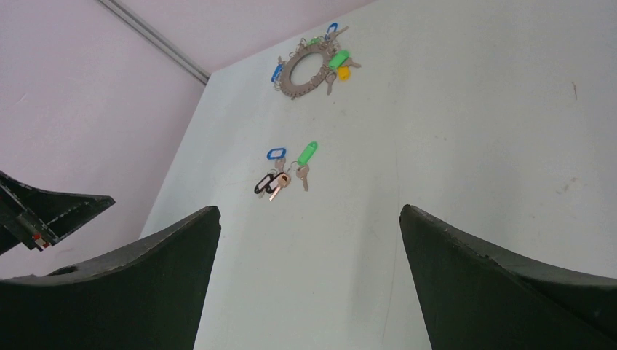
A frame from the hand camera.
am i right that the point at [434, 105] is further from camera than the point at [299, 99] No.
From the point at [434, 105], how far is the point at [475, 81]? (in inches) Digits only. 2.3
depth from camera for the point at [251, 284]
(in inches) Digits only. 19.4
From the camera's point of view, is the point at [241, 141] or the point at [142, 91] farther away? point at [142, 91]
